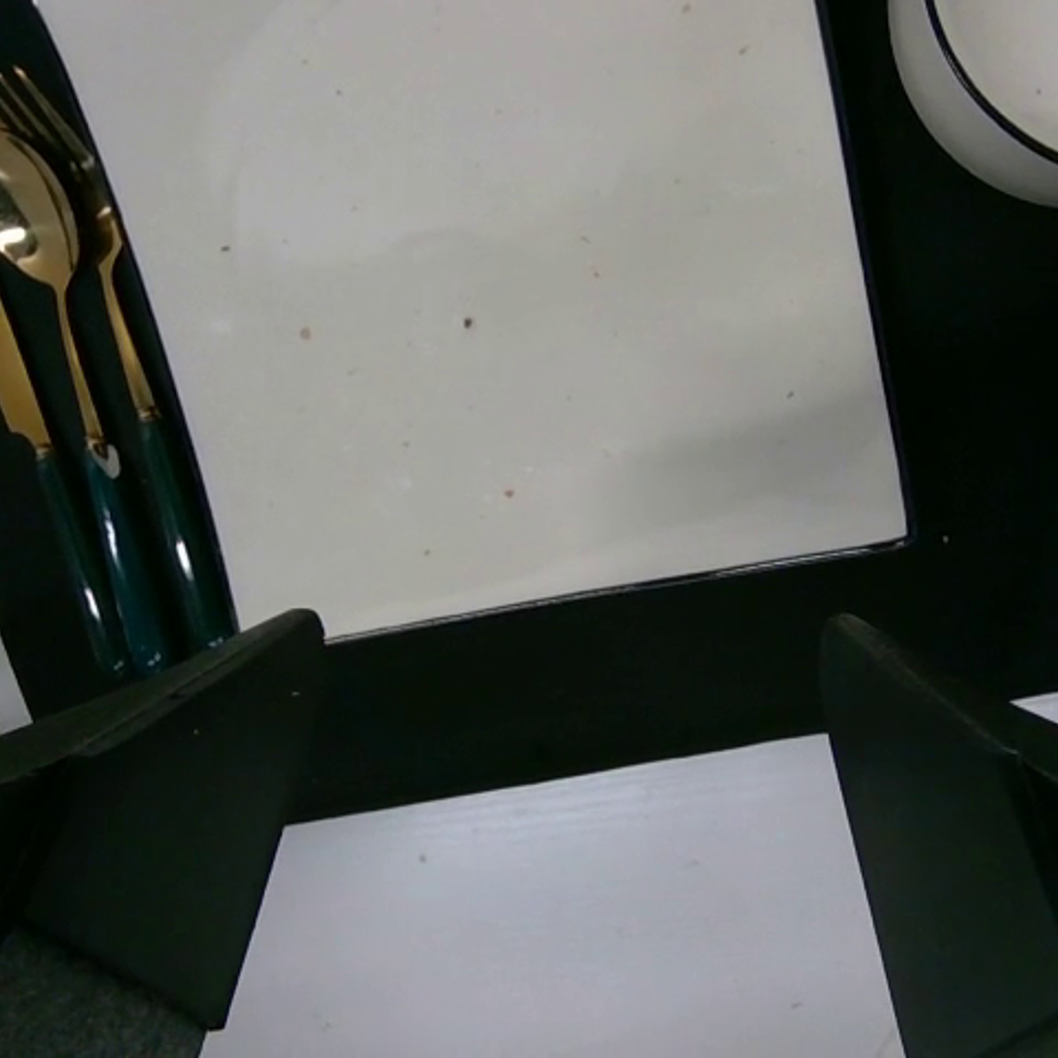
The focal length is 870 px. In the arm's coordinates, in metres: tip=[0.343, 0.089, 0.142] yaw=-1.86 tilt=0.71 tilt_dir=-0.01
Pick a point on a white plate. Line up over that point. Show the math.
White plate: at (501, 270)
Going straight down, the gripper lands at: (668, 521)
Gap right in the image ≈ -0.051 m
Gap up in the image ≈ 0.072 m
Image right, in the arm's axes = (cos(yaw), sin(yaw)) = (cos(-1.86), sin(-1.86)) = (-0.285, -0.958)
Image up, in the arm's axes = (-sin(yaw), cos(yaw)) = (0.958, -0.285)
Move = gap right * image right + gap up * image up = -0.051 * (-0.285, -0.958) + 0.072 * (0.958, -0.285) = (0.084, 0.028) m
Target = tip + move = (0.343, 0.089) + (0.084, 0.028) = (0.427, 0.117) m
Length of the move = sqrt(0.084^2 + 0.028^2) = 0.089 m
Lined up to begin with (within 0.02 m)? 0.089 >= 0.02, so no
